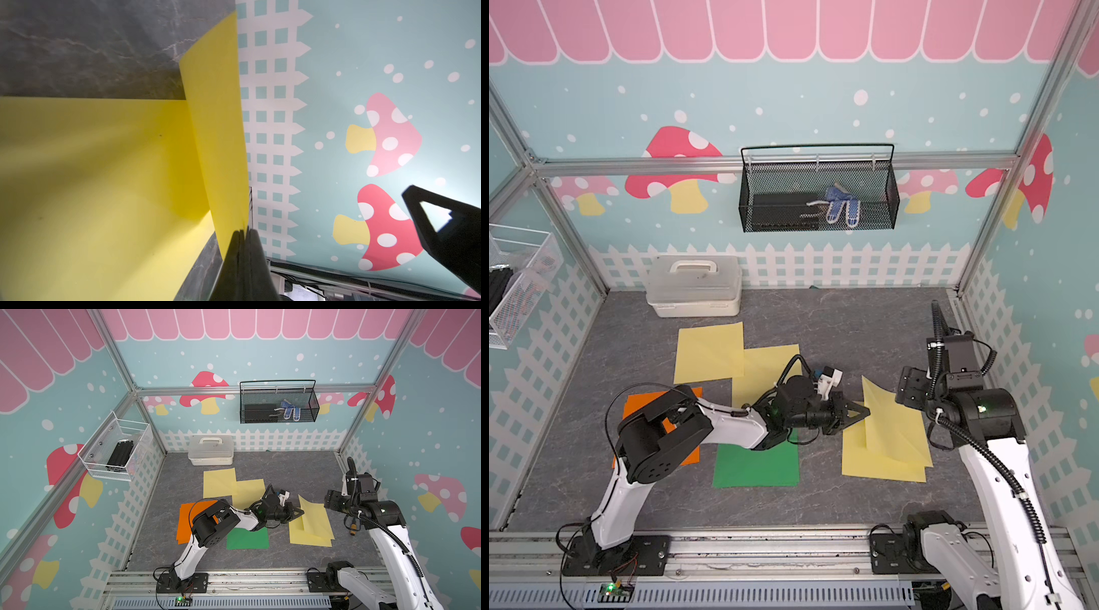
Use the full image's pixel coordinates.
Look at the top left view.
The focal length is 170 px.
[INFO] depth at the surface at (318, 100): 0.422 meters.
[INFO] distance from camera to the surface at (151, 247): 0.145 meters.
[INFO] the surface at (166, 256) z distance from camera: 0.163 meters.
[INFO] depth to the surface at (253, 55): 0.430 meters.
